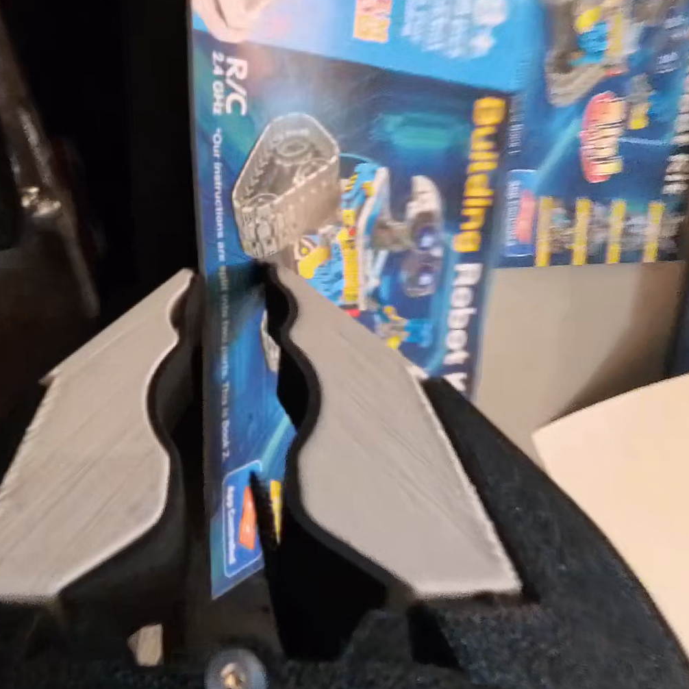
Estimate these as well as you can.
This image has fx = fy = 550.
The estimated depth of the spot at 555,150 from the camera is 9.1 in.
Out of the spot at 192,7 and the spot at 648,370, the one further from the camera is the spot at 648,370.
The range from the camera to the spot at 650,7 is 9.6 in.
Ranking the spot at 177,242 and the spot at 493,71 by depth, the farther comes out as the spot at 493,71.
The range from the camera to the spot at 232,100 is 5.1 in.
